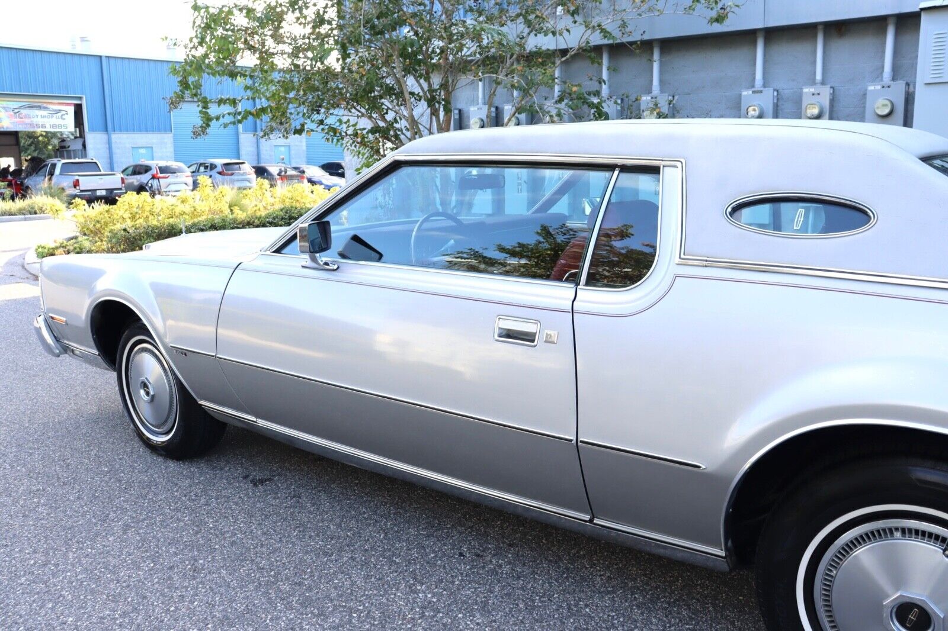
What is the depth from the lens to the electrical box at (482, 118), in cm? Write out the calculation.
Edges: (468, 115), (497, 115)
Physical size parallel to the image plane: about 30.8 cm
Apparent size = 497 - 468 = 29 px
Focal length: about 840 px
Depth = focal length * physical size / apparent size = 840 * 30.8 / 29 = 892.1 cm
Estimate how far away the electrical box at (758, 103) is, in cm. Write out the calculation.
Edges: (741, 102), (776, 102)
Physical size parallel to the image plane: about 33.3 cm
Apparent size = 776 - 741 = 35 px
Depth = focal length * physical size / apparent size = 840 * 33.3 / 35 = 799.2 cm
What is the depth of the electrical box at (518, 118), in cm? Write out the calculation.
Edges: (497, 116), (531, 115)
Physical size parallel to the image plane: about 37.0 cm
Apparent size = sqrt((531 - 497)^2 + (116 - 115)^2) = 34 px
Depth = focal length * physical size / apparent size = 840 * 37.0 / 34 = 914.1 cm
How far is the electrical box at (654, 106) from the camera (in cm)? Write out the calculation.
Edges: (639, 106), (673, 106)
Physical size parallel to the image plane: about 33.3 cm
Apparent size = 673 - 639 = 34 px
Depth = focal length * physical size / apparent size = 840 * 33.3 / 34 = 822.7 cm
